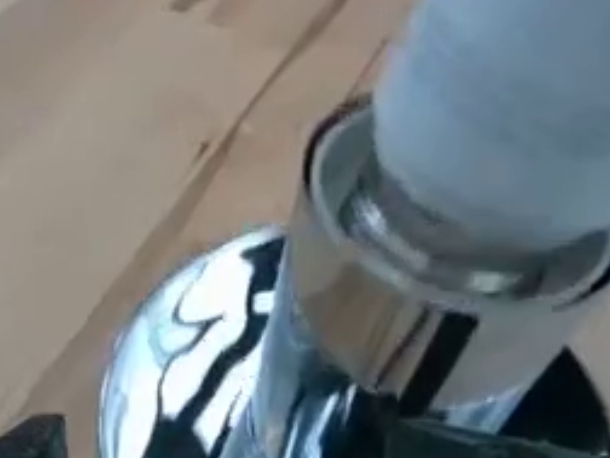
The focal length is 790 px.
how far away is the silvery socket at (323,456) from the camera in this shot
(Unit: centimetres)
12.8 centimetres
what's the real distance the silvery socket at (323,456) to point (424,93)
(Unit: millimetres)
65 millimetres
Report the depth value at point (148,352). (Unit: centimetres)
15.8 centimetres
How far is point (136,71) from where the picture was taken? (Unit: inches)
9.2 inches
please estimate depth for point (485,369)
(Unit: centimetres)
10.6 centimetres
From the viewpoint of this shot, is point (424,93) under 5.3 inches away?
yes
